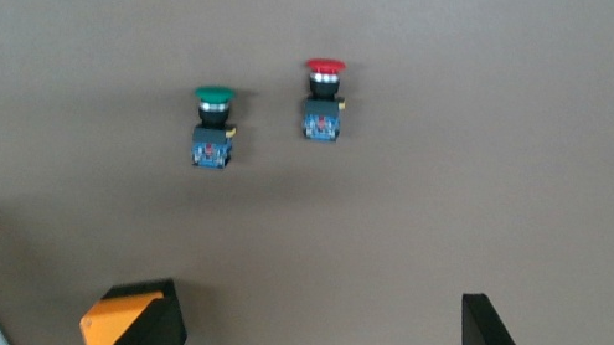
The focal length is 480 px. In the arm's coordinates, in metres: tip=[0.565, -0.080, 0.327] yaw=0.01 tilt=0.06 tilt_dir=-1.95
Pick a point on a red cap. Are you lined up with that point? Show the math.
Red cap: at (320, 65)
Where the gripper would land: (346, 130)
Gap right in the image ≈ -0.023 m
Gap up in the image ≈ 0.068 m
Image right, in the arm's axes = (cos(yaw), sin(yaw)) = (cos(0.01), sin(0.01)) = (1.000, 0.010)
Image up, in the arm's axes = (-sin(yaw), cos(yaw)) = (-0.010, 1.000)
Move = gap right × image right + gap up × image up = -0.023 × (1.000, 0.010) + 0.068 × (-0.010, 1.000) = (-0.024, 0.068) m
New position = tip + move = (0.565, -0.080) + (-0.024, 0.068) = (0.541, -0.012) m
Distance to move = √((-0.024)² + 0.068²) = 0.072 m
Lined up (within 0.02 m)? 0.072 ≥ 0.02, so no
